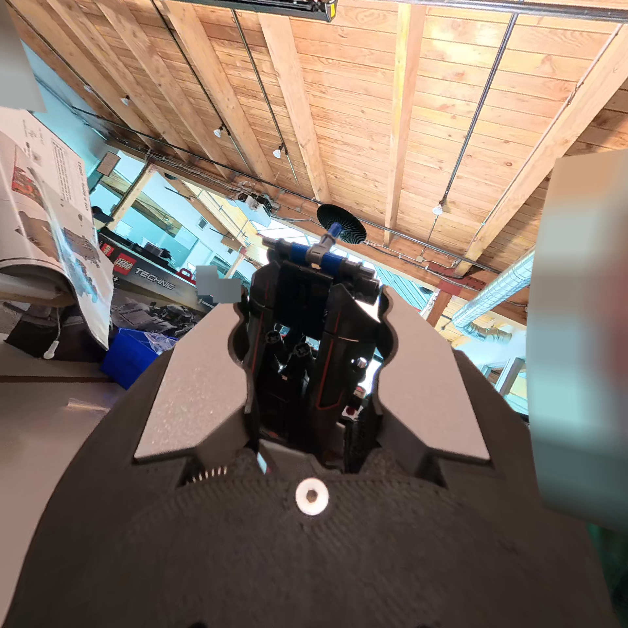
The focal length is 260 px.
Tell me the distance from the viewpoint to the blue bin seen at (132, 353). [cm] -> 57.4 centimetres
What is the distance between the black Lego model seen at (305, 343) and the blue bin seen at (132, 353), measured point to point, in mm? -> 593 millimetres
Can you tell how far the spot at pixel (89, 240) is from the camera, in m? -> 0.462 metres
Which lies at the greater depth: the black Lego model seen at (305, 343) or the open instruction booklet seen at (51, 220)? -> the open instruction booklet
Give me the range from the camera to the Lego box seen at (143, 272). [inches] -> 23.6 inches
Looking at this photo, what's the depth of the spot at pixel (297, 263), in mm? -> 127 millimetres
